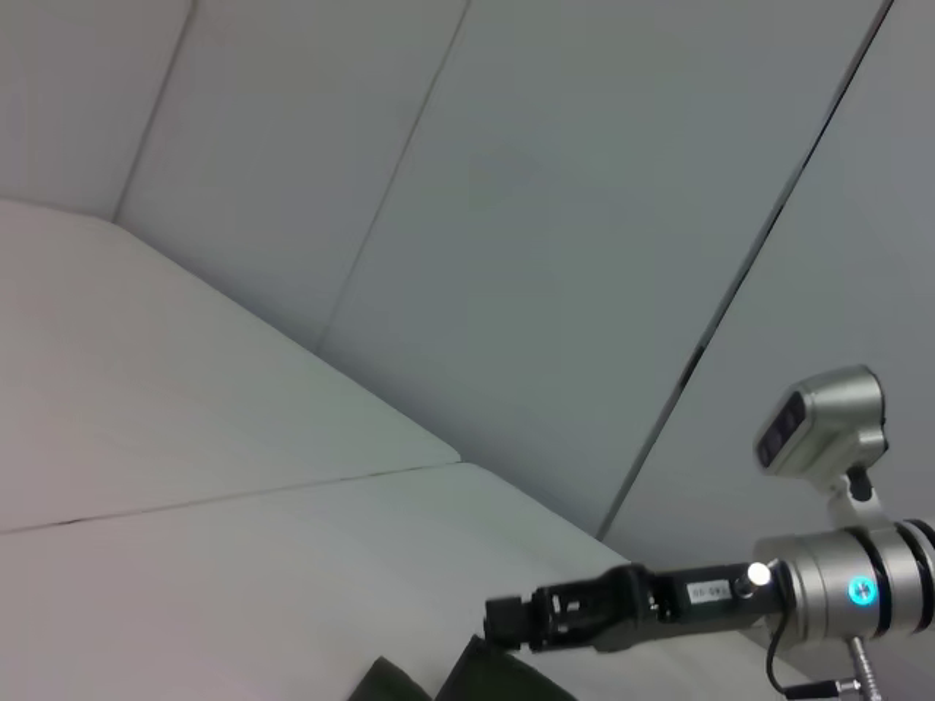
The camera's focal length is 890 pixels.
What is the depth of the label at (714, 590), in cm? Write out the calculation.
Real size ≈ 2.1 cm
Edges: (689, 594), (729, 589)
Size in the image = √((729 − 689)² + (594 − 589)²) = 40 px
Depth = focal length × real size ÷ size in the image = 890 × 2.1 ÷ 40 = 46.7 cm
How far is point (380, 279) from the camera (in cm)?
101.2
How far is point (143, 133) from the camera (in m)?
1.14
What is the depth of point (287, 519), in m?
0.60
